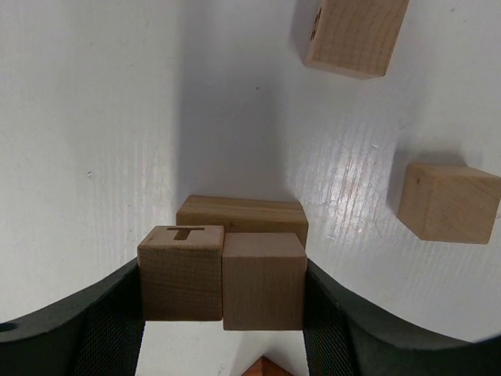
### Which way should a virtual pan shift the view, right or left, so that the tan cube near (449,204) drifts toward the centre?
Right

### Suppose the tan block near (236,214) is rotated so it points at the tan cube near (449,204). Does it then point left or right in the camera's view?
Right

